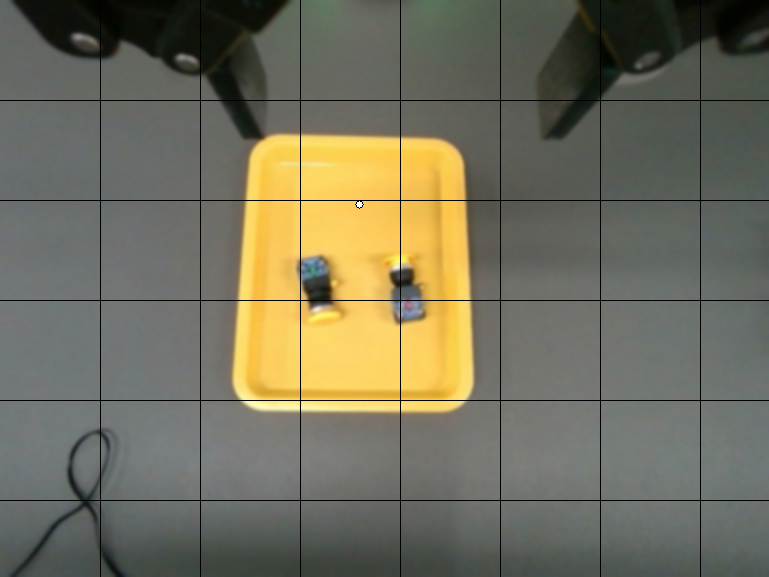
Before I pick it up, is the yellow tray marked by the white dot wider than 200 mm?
yes
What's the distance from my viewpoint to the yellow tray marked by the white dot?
That's 588 mm.
